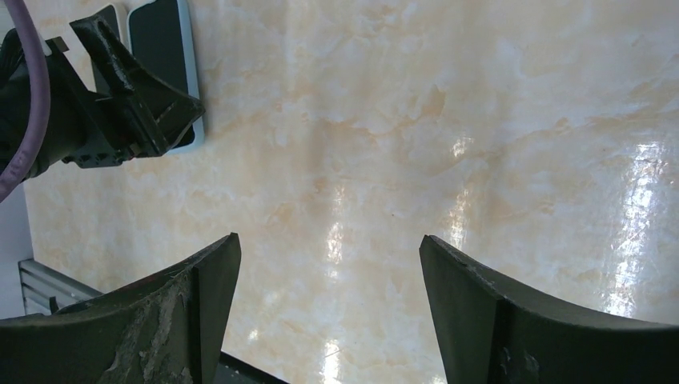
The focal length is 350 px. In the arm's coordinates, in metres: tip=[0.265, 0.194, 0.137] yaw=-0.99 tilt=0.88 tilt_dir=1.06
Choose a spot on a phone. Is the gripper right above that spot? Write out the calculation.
Phone: pixel (158, 22)
Spot straight below the gripper: (416, 205)
Gap right in the picture ≈ -0.257 m
Gap up in the picture ≈ 0.169 m
Picture right, in the arm's axes = (cos(yaw), sin(yaw)) = (cos(-0.99), sin(-0.99)) = (0.549, -0.836)
Picture up, in the arm's axes = (-sin(yaw), cos(yaw)) = (0.836, 0.549)
Move = gap right · picture right + gap up · picture up = -0.257 · (0.549, -0.836) + 0.169 · (0.836, 0.549) = (0.000, 0.308) m
Target = tip + move = (0.265, 0.194) + (0.000, 0.308) = (0.265, 0.502) m
Length of the move = √(0.000² + 0.308²) = 0.308 m
Lined up (within 0.02 m)? 0.308 ≥ 0.02, so no
